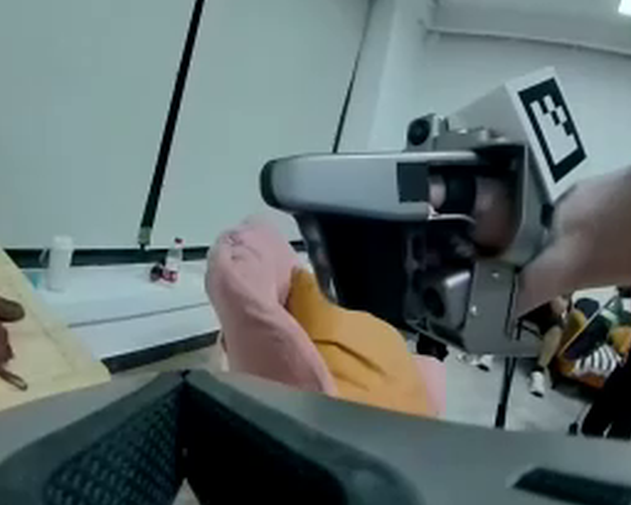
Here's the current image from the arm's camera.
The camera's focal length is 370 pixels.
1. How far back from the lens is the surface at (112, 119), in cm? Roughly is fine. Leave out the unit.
121
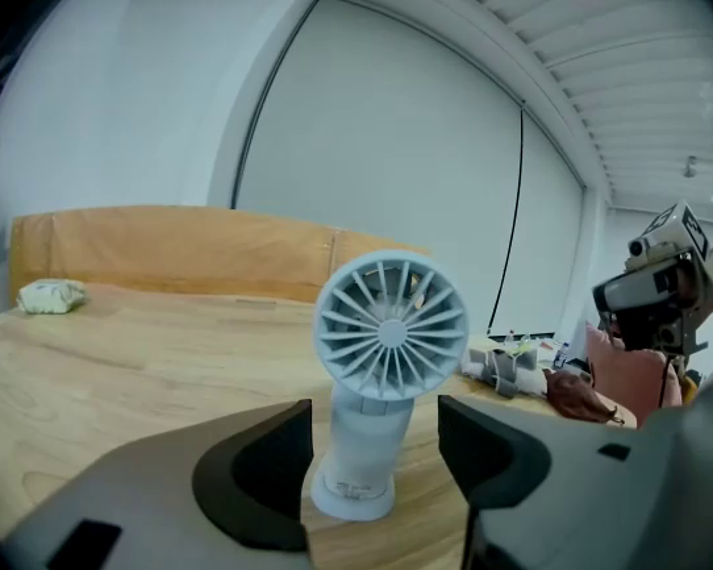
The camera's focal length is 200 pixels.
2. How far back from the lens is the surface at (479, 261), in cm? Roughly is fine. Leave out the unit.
120
